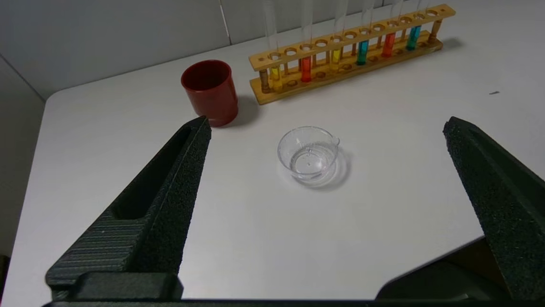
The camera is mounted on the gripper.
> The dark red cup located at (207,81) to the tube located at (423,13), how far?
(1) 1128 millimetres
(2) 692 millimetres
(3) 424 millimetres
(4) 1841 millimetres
(3) 424 millimetres
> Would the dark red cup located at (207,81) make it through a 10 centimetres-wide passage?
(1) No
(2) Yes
(2) Yes
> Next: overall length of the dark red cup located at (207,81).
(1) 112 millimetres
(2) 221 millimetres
(1) 112 millimetres
